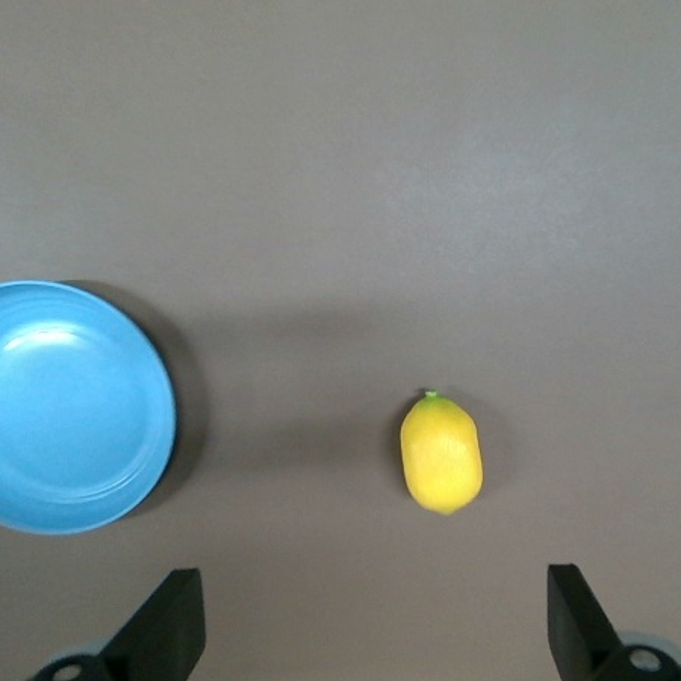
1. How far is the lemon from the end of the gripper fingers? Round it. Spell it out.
twenty-six centimetres
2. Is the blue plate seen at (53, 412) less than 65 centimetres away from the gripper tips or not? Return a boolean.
true
